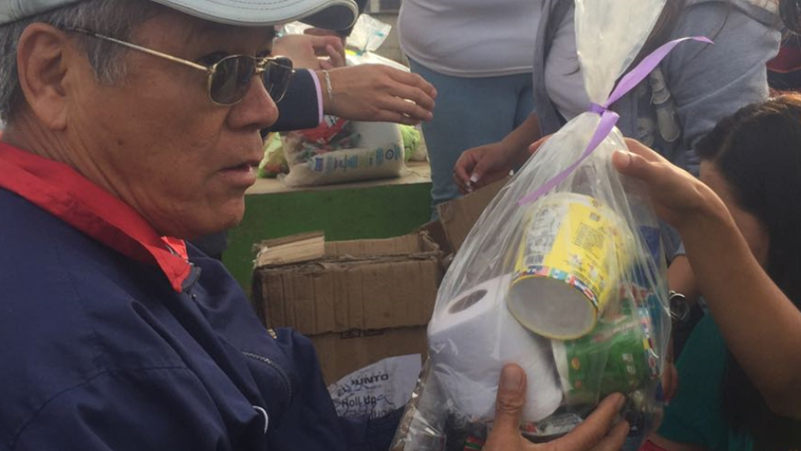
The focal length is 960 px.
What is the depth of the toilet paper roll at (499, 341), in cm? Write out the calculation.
Opposite edges: (465, 290), (535, 422)
Physical size ≈ 23.5 cm
Apparent size = √((535 - 465)² + (422 - 290)²) = 149 px
Depth = focal length · physical size / apparent size = 960 · 23.5 / 149 = 151.4 cm
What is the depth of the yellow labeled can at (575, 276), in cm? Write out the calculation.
Opposite edges: (594, 199), (535, 334)
Physical size ≈ 23.0 cm
Apparent size = √((594 - 535)² + (334 - 199)²) = 147 px
Depth = focal length · physical size / apparent size = 960 · 23.0 / 147 = 150.2 cm
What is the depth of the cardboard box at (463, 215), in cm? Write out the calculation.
Opposite edges: (511, 175), (450, 255)
Physical size ≈ 26.4 cm
Apparent size = √((511 - 450)² + (255 - 175)²) = 101 px
Depth = focal length · physical size / apparent size = 960 · 26.4 / 101 = 250.9 cm
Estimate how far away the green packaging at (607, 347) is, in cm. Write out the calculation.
Opposite edges: (556, 367), (657, 338)
Physical size ≈ 16.5 cm
Apparent size = √((657 - 556)² + (367 - 338)²) = 105 px
Depth = focal length · physical size / apparent size = 960 · 16.5 / 105 = 150.9 cm
